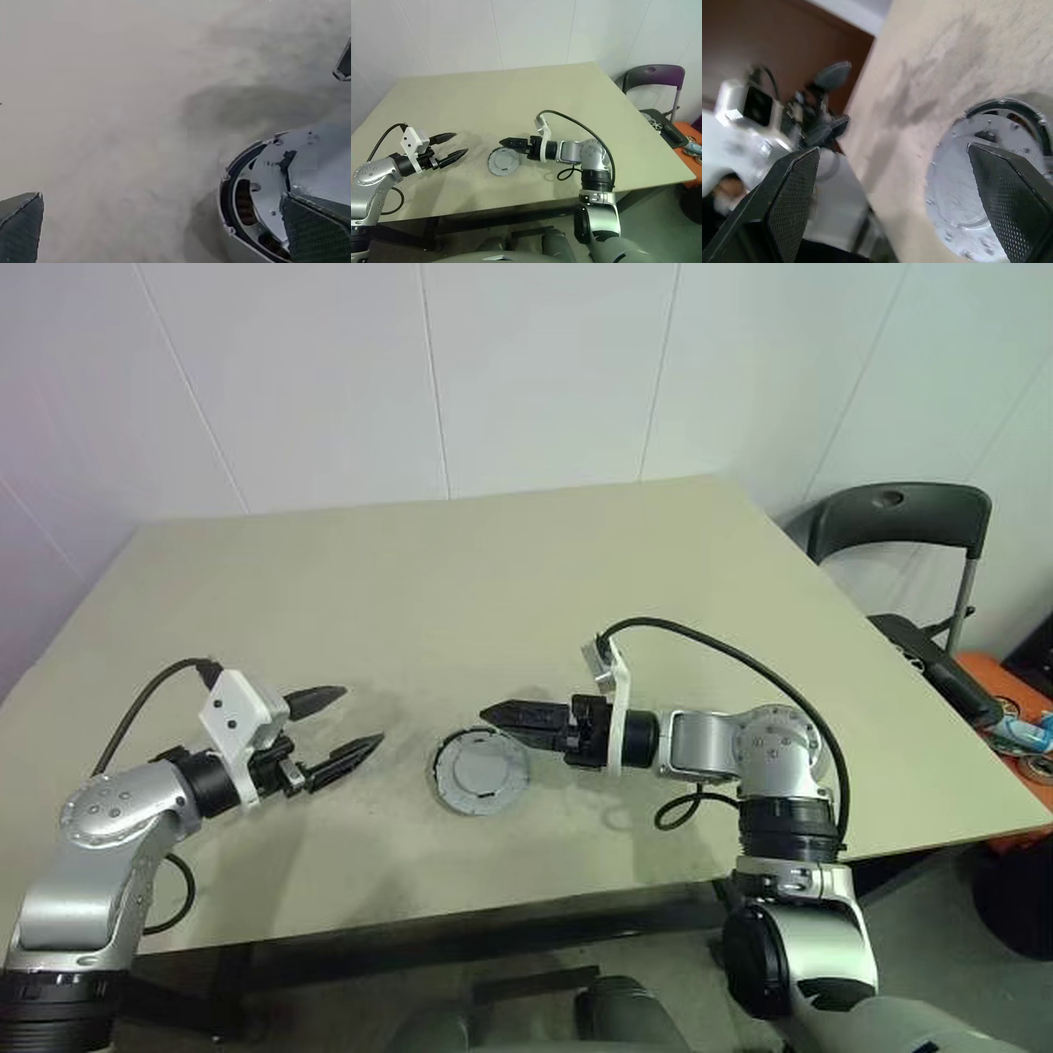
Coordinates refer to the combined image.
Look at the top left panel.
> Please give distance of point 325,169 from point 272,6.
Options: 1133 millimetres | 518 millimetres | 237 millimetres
237 millimetres
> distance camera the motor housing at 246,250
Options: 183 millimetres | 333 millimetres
183 millimetres
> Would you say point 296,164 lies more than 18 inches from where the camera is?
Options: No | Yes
No
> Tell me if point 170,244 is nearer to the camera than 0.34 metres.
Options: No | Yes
Yes
